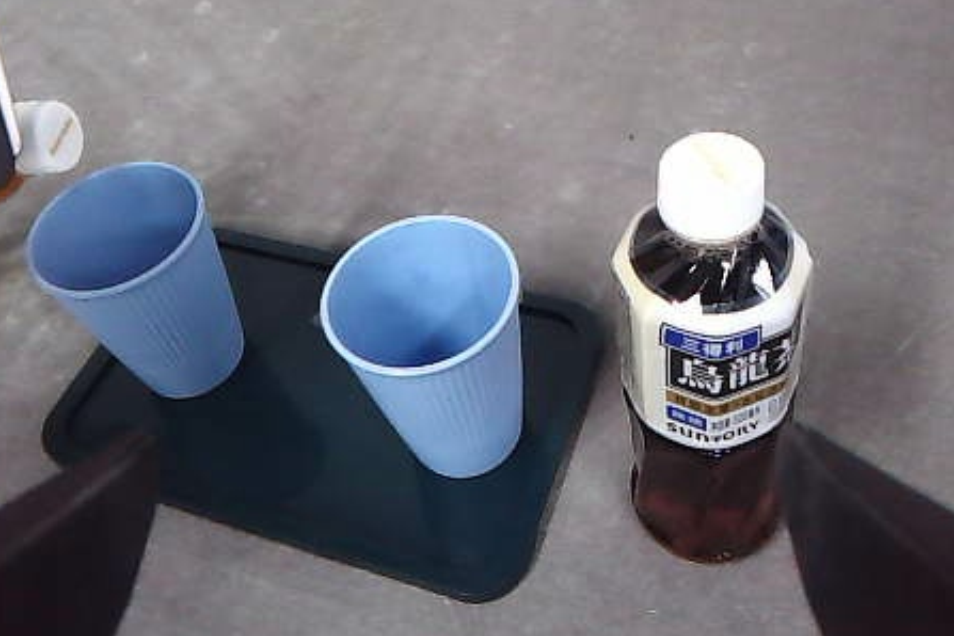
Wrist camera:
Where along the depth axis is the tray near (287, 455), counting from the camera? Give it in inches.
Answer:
18.5 inches
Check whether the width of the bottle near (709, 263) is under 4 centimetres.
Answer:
no
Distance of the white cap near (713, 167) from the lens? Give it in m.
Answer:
0.279 metres
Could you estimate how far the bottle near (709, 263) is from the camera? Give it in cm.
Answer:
28.9 centimetres
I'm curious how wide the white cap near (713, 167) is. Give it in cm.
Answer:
3.0 centimetres
